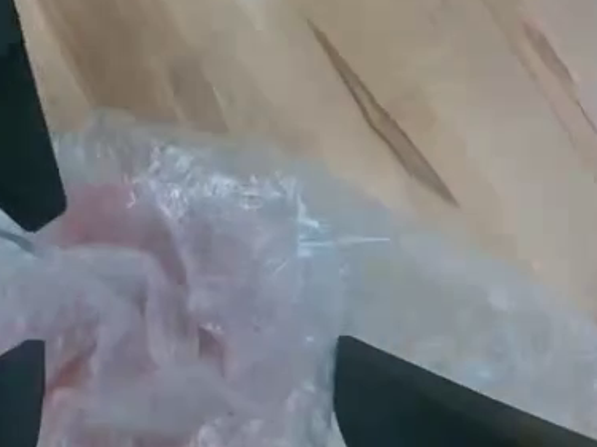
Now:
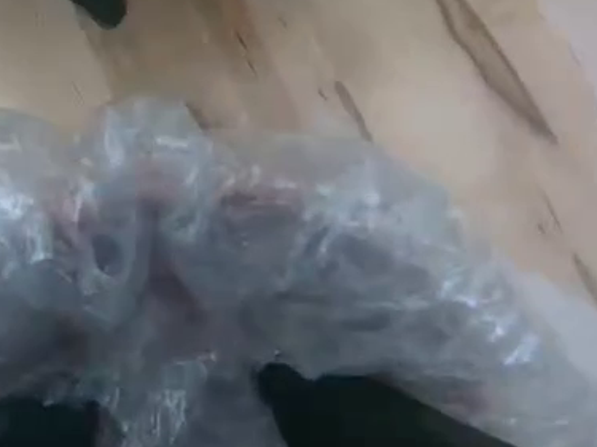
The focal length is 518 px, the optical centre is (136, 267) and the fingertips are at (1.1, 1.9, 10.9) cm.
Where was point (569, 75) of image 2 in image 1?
[458, 153]
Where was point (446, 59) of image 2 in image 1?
[367, 144]
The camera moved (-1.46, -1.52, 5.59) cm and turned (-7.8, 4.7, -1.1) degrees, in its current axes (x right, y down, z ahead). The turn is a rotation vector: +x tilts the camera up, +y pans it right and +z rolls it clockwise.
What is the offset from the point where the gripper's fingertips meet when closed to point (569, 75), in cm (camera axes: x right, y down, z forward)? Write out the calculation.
Match in image 1: (458, 153)
Lens distortion: small
With the camera's turn undone = (458, 153) rotated by (7.8, -4.7, 1.1) degrees = (415, 89)
Disparity in x = 415 - 569 = -154 px
Pixels from centre = 415 - 136 = 279 px
Depth = (focal length * move right - pixels from centre * move ahead) / disparity = (518 * (-1.46) - 279 * 5.59) / (-154) = (-756.28 - 1559.61) / (-154) = -2315.89 / (-154) = 15.0 cm
Right of the camera: about 12.7 cm
Down from the camera: about -5.7 cm
Offset = (right, down, depth) - fingertips = (12.7, -5.7, 15.0) - (1.1, 1.9, 10.9) = (11.6, -7.6, 4.1) cm
Between the fingers? no
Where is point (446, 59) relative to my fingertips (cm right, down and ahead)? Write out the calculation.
Match in image 1: (367, 144)
Lens distortion: small
With the camera's turn undone = (367, 144) rotated by (7.8, -4.7, 1.1) degrees = (329, 76)
Disparity in x = 329 - 446 = -117 px
Pixels from centre = 329 - 136 = 193 px
Depth = (focal length * move right - pixels from centre * move ahead) / disparity = (518 * (-1.46) - 193 * 5.59) / (-117) = (-756.28 - 1078.87) / (-117) = -1835.15 / (-117) = 15.7 cm
Right of the camera = (x - centre x) * depth / focal length = (446 - 136) * 15.7 / 518 = 9.4 cm
Down from the camera = (y - centre y) * depth / focal length = (59 - 267) * 15.7 / 518 = -6.3 cm
Offset = (right, down, depth) - fingertips = (9.4, -6.3, 15.7) - (1.1, 1.9, 10.9) = (8.3, -8.2, 4.8) cm
Between the fingers? no
